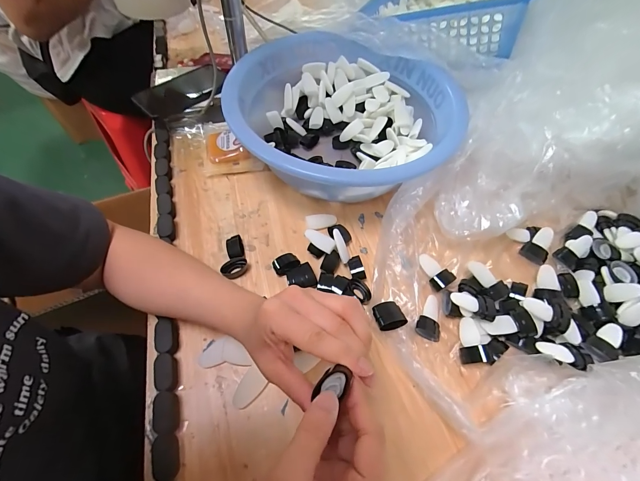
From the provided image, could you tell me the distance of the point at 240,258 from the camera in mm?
391

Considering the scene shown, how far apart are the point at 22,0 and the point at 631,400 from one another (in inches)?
41.80

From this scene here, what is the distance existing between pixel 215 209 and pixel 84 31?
627 millimetres

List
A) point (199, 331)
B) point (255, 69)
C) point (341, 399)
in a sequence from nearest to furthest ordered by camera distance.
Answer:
point (341, 399)
point (199, 331)
point (255, 69)

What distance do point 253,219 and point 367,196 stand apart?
0.171 m

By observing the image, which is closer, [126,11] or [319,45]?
[126,11]

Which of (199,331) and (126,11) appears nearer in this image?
(199,331)

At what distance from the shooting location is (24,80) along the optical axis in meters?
1.169

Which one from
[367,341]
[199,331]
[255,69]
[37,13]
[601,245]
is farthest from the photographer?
[37,13]

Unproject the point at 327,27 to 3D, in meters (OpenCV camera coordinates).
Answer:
(0.013, -0.374, 0.530)

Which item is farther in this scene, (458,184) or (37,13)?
(37,13)

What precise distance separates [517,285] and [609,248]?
140 mm

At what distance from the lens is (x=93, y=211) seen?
1.044 feet

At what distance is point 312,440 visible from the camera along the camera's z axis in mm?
173

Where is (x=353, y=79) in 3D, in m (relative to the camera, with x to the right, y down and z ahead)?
(0.061, -0.297, 0.555)

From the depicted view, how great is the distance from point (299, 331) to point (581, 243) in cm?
43.1

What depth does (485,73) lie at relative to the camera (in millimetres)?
480

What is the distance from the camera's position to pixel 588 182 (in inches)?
17.13

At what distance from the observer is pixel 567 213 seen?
0.454 metres

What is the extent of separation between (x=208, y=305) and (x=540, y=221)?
46.8cm

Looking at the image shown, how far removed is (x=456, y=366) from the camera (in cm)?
34.5

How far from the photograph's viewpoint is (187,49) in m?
0.696

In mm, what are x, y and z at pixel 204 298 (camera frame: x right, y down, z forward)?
(-111, 55, 290)
